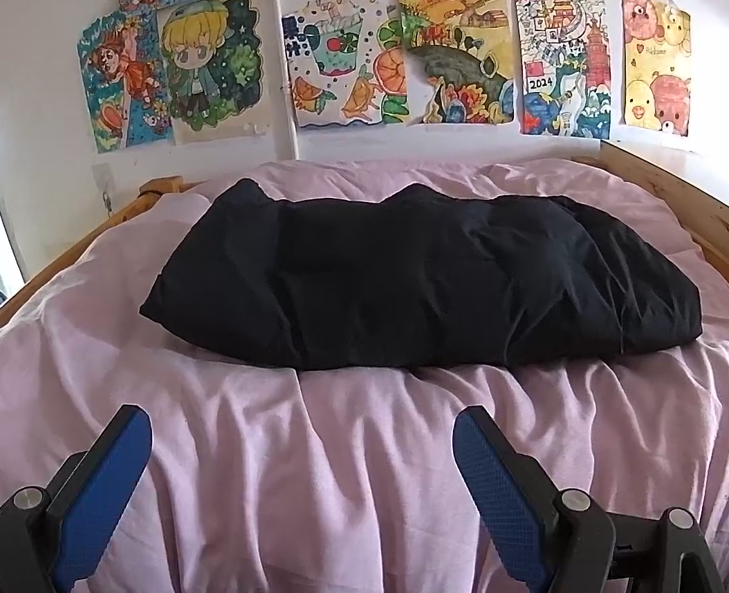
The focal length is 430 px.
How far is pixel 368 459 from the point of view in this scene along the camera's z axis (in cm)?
25.9

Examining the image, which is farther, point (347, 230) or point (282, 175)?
point (282, 175)

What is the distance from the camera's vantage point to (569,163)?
2.625 feet

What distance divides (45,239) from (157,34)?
71.0cm

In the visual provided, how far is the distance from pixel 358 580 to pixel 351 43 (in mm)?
928

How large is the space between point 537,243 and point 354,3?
0.72 meters

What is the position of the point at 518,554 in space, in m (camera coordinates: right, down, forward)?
(0.034, 0.053, 0.074)

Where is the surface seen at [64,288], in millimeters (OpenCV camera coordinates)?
(-370, -9, 436)

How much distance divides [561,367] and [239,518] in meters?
0.29

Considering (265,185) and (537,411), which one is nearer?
(537,411)

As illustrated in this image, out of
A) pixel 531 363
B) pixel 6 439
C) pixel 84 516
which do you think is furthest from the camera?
pixel 531 363

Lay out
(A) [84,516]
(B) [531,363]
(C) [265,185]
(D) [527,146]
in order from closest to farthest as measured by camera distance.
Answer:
(A) [84,516]
(B) [531,363]
(C) [265,185]
(D) [527,146]

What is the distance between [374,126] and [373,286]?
68.1cm

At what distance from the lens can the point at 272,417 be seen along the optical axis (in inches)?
10.96

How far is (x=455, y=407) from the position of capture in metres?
0.30

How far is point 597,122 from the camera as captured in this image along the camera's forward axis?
2.900ft

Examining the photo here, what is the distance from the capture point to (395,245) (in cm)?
36.6

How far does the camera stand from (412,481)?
250mm

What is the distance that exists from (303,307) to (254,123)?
70.7 cm

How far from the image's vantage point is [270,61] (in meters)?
0.82

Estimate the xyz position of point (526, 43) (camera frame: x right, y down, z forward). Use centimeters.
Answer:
(39.2, -56.6, 79.9)

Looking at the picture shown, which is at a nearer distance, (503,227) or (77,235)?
(503,227)

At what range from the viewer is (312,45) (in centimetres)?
80.4
